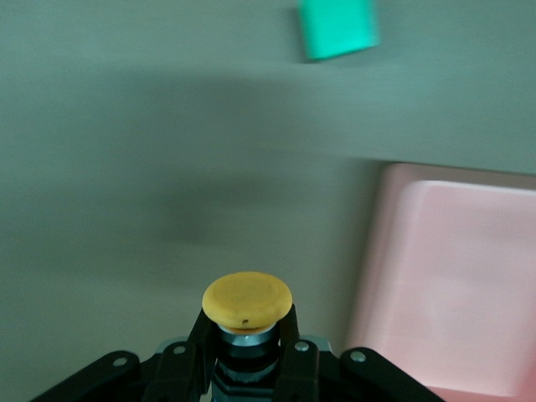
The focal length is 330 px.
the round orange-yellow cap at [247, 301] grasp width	1.6 in
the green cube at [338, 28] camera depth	10.2 in
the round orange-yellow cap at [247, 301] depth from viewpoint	5.5 in
